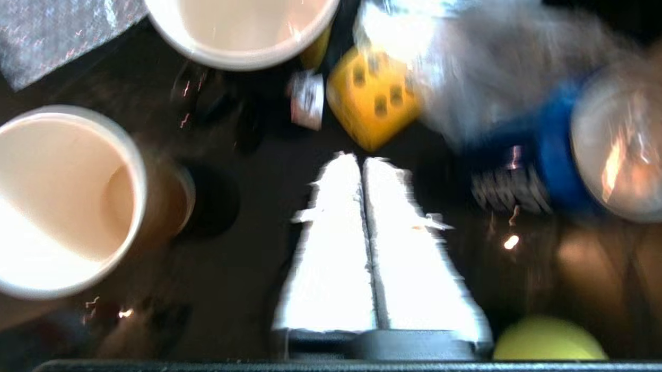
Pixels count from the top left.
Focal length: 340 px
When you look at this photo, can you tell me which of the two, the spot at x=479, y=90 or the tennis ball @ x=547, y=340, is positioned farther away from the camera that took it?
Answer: The spot at x=479, y=90
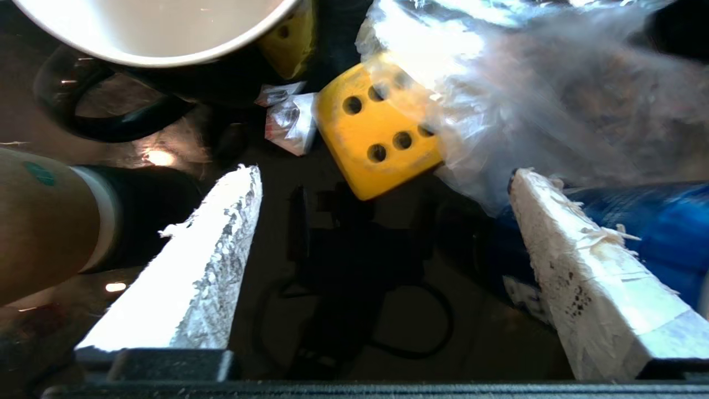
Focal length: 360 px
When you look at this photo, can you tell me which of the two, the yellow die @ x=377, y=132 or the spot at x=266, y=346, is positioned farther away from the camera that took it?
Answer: The spot at x=266, y=346
